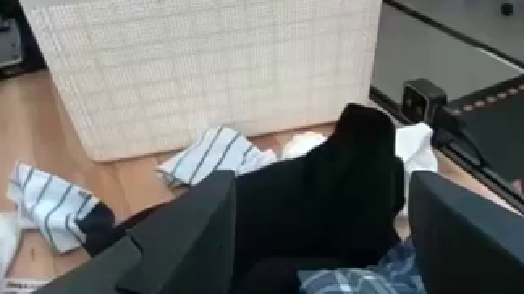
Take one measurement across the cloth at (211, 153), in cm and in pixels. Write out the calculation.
True size ≈ 9.8 cm
Edges: (159, 165), (253, 145)
Size in the image = √((253 − 159)² + (165 − 145)²) = 96 px
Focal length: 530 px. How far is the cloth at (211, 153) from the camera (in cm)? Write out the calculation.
Depth = focal length × true size / size in the image = 530 × 9.8 / 96 = 54.1 cm
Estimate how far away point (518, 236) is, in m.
0.074
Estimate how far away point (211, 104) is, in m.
0.570
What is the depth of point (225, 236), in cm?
9.2
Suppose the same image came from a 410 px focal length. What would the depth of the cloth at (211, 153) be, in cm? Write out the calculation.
Depth = focal length × true size / size in the image = 410 × 9.8 / 96 = 41.9 cm
